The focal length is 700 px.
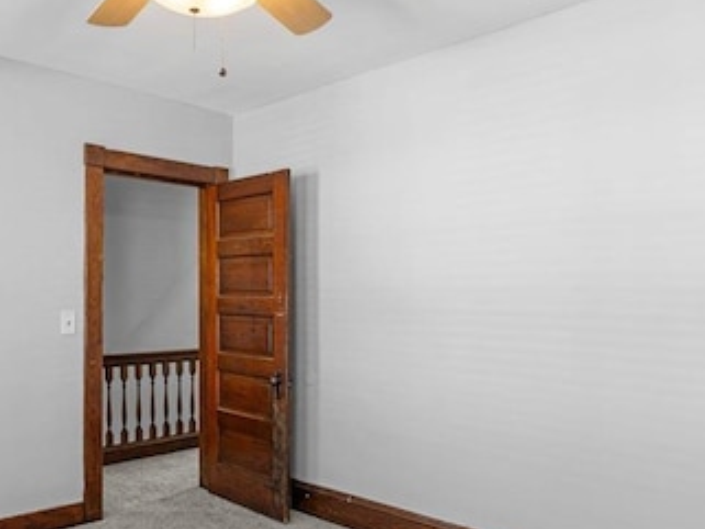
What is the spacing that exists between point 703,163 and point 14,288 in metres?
3.26

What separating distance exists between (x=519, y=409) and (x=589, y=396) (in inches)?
13.4

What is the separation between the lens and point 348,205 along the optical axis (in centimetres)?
410

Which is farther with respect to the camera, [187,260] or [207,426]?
[187,260]

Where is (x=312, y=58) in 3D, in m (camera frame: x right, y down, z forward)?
(-0.22, -1.08, 3.76)

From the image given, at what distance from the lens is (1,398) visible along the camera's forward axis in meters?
3.51

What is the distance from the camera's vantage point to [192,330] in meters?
6.27

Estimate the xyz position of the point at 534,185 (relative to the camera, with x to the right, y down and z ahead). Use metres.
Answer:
(0.81, -0.35, 3.32)

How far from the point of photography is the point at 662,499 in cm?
288

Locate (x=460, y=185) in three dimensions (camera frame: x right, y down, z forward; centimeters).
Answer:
(52, -39, 359)

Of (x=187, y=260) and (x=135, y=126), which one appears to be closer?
(x=135, y=126)

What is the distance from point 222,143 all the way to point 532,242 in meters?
2.34

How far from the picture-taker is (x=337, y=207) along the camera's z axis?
415 cm

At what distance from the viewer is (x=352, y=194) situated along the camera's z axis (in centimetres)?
407

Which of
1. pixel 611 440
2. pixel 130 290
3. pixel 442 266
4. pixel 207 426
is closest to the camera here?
pixel 611 440

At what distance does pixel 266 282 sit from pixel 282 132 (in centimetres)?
99

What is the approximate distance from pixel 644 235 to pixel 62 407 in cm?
305

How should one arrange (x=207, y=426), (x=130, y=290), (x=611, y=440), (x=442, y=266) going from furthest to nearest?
(x=130, y=290) → (x=207, y=426) → (x=442, y=266) → (x=611, y=440)

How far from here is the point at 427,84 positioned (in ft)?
12.3

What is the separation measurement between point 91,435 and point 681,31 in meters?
3.47

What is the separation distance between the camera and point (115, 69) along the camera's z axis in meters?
3.86

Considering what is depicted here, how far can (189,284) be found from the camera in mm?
6294
